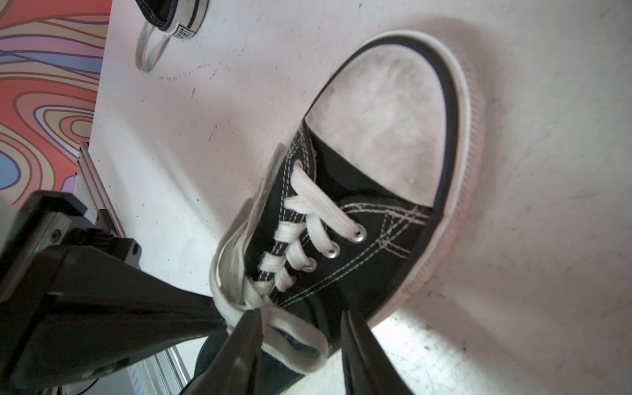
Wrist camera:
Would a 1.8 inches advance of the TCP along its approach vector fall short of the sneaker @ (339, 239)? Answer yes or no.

no

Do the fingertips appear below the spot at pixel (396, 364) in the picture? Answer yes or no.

No.

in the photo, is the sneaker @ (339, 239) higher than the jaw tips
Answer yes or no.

Yes.

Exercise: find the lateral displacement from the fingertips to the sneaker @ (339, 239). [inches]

About 0.6 inches to the right.

